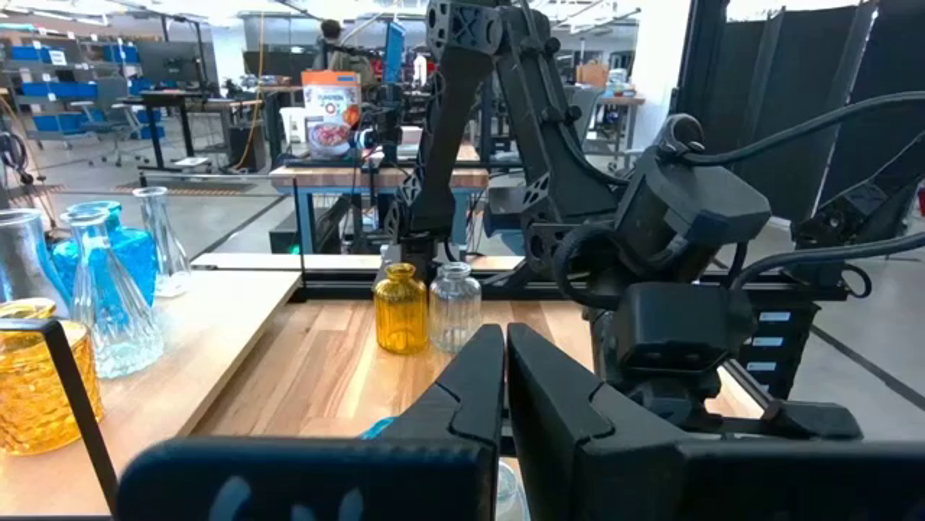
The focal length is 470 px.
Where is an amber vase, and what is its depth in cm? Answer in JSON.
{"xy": [399, 297], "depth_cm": 54.0}
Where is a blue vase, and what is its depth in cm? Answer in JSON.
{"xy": [133, 243], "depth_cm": 49.4}
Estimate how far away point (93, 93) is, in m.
4.606
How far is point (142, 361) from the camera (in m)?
0.436
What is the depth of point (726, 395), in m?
0.482
